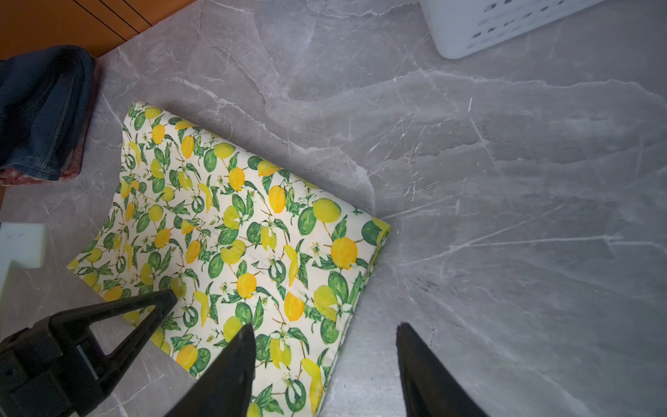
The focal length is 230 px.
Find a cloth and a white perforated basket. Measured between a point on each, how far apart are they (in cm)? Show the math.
Cloth: at (219, 228), depth ~ 25.1 cm
White perforated basket: at (469, 25), depth ~ 16.0 cm
Offset in the image plane ~ 25.4 cm
Depth offset = 25.1 - 16.0 = 9.1 cm
Distance = sqrt(offset in the image plane**2 + depth offset**2) = sqrt(25.4**2 + 9.1**2) = 27.0 cm
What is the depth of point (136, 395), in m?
0.257
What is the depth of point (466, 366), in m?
0.163
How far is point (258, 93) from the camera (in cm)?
28.7
